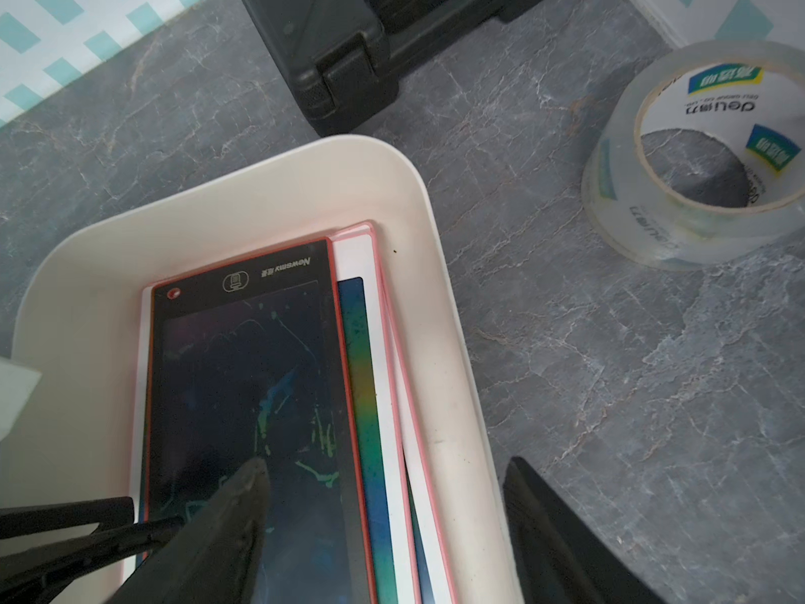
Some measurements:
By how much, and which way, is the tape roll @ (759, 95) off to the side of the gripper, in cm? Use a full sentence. Lining my fingers up with the tape roll @ (759, 95) takes a sideways move of 19.6 centimetres to the right.
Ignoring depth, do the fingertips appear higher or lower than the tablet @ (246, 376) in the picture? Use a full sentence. The fingertips are lower in the picture.
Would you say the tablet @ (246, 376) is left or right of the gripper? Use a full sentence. From the hand's current position, the tablet @ (246, 376) is to the left.
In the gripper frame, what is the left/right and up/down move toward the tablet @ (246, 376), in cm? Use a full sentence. Aligning the claw with the tablet @ (246, 376) in the end effector's frame takes 9.6 centimetres to the left and 5.9 centimetres down.
